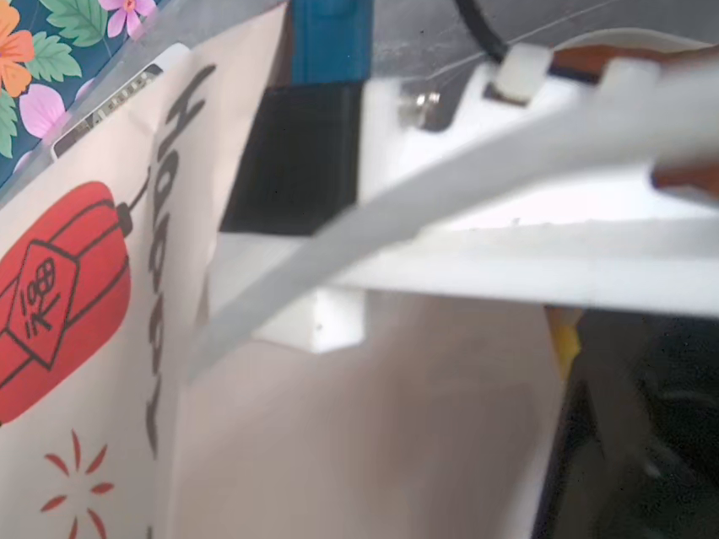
(1) What is the depth value of the spot at (510, 273)? Measure in m. Format: JSON
Solution: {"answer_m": 0.092}
(2) What is the depth value of the spot at (494, 262)? Measure in m. Format: JSON
Solution: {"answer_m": 0.093}
(3) What is the depth value of the spot at (510, 267)? Measure in m. Format: JSON
Solution: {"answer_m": 0.092}
(4) What is the depth value of the spot at (3, 392)? Measure in m. Format: JSON
Solution: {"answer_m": 0.134}
(5) What is the depth value of the spot at (465, 225)? Measure in m. Format: JSON
Solution: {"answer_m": 0.094}
(6) What is the depth value of the spot at (624, 277)? Measure in m. Format: JSON
Solution: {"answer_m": 0.091}
